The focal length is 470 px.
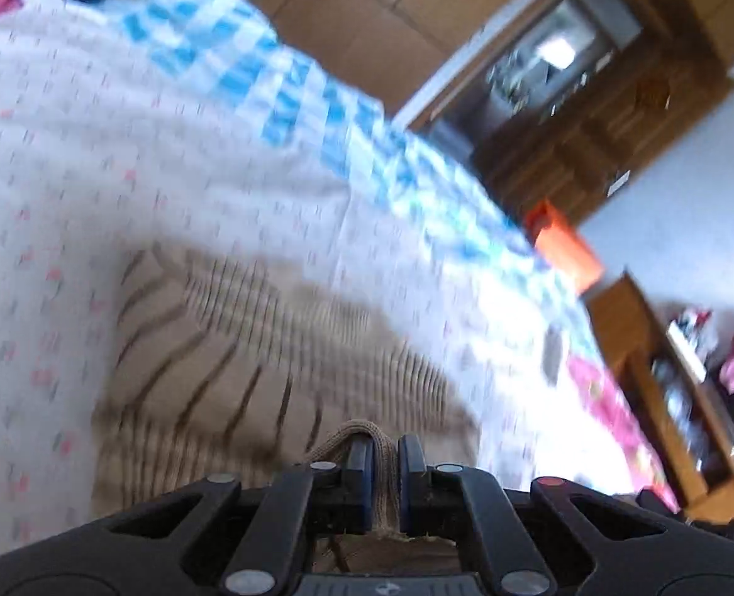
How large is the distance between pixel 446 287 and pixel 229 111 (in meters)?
0.398

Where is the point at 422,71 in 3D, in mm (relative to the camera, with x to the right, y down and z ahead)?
(269, -1161, 2184)

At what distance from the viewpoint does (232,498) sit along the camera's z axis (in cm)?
8.3

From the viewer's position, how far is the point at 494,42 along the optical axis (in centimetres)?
251.2

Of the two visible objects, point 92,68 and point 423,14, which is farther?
point 423,14

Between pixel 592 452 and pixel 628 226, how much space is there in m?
2.073

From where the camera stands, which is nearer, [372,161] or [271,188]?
[271,188]

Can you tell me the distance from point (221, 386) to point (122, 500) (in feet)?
0.336

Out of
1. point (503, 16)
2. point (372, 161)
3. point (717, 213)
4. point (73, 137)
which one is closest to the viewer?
point (73, 137)

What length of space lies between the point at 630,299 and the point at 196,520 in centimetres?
191.4

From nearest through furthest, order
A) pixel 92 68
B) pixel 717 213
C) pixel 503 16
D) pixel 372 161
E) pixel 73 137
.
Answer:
pixel 73 137 < pixel 92 68 < pixel 372 161 < pixel 717 213 < pixel 503 16

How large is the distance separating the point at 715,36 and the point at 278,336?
3053 millimetres

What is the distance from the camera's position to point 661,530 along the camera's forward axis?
6.4 cm

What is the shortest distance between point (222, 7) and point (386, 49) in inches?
52.59

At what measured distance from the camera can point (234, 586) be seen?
5.6 cm

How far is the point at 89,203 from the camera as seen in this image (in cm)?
33.7

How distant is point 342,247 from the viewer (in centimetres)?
55.5

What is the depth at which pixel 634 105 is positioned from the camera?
8.077ft

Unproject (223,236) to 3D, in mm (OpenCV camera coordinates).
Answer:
(-139, -61, 438)

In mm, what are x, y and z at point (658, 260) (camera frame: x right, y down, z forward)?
(1479, -219, 2056)

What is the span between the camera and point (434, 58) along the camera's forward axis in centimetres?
214.0

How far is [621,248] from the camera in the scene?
2.272 m

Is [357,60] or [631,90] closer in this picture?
[357,60]
